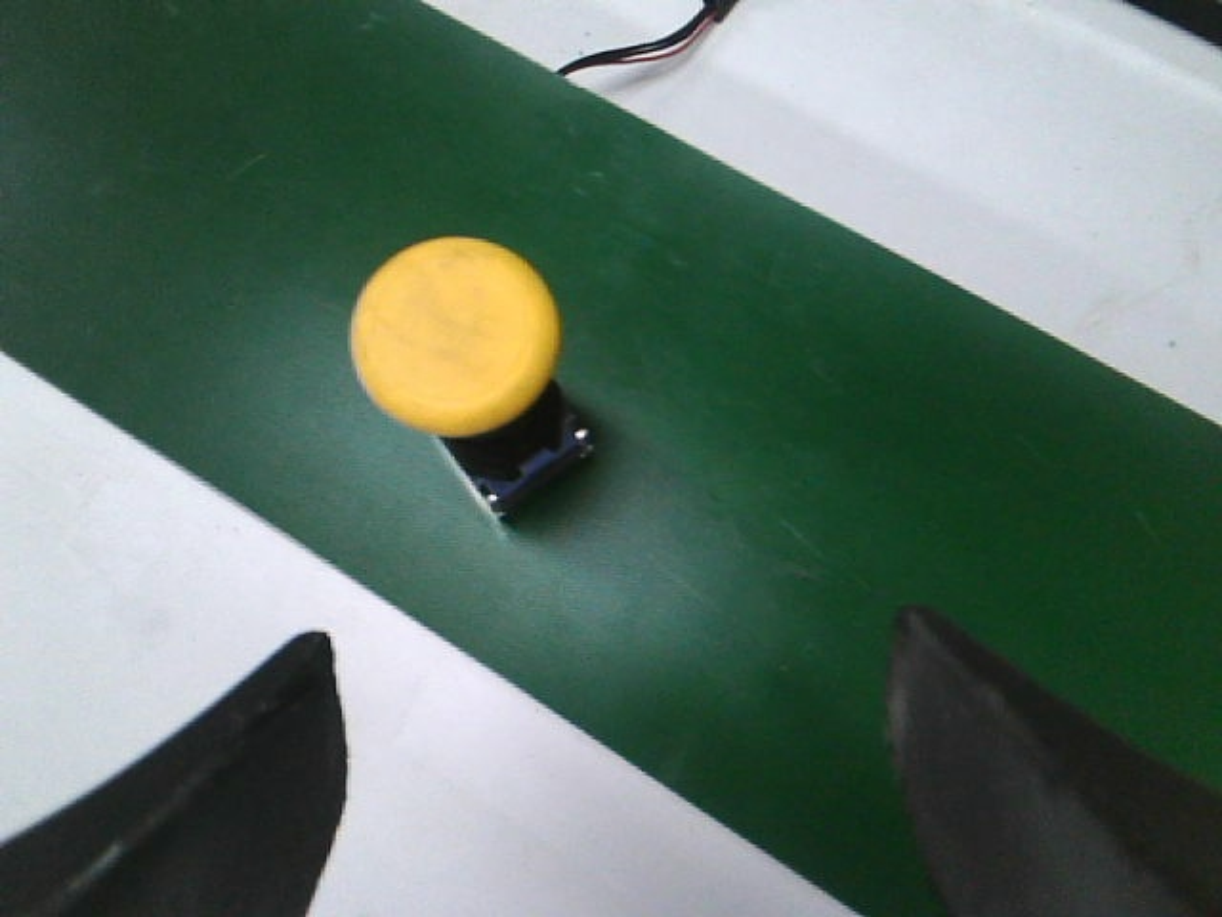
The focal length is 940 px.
A grasp on the yellow button at pixel (455, 323) requires a jaw opening of about 3.4 cm.
By my estimate, the yellow button at pixel (455, 323) is 15.2 cm from the camera.
